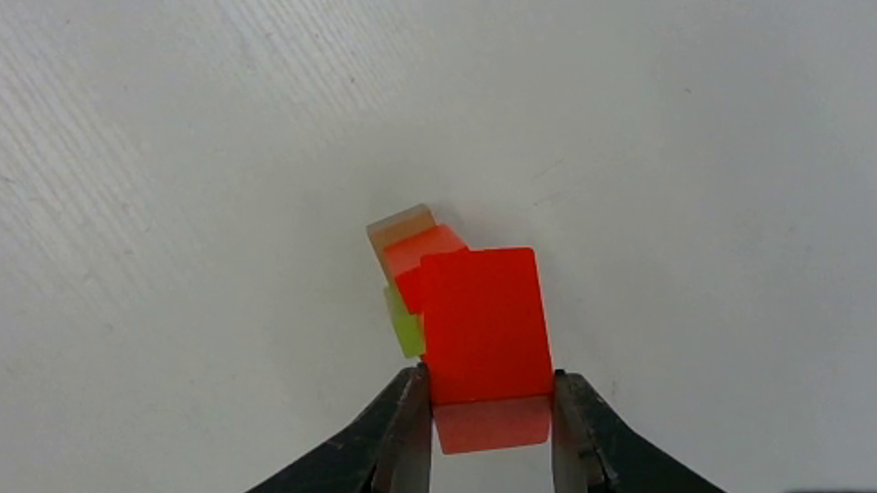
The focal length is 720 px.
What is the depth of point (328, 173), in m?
0.272
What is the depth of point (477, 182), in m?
0.283
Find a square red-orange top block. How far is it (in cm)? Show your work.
Location: (486, 335)
Endpoints: (480, 252), (492, 399)
Size in pixels = sqrt((492 - 480)^2 + (399 - 252)^2) = 147 px
True size ≈ 3.2 cm
Distance from the camera = focal length * true size / size in pixels = 720 * 3.2 / 147 = 15.7 cm
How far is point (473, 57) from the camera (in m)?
0.273
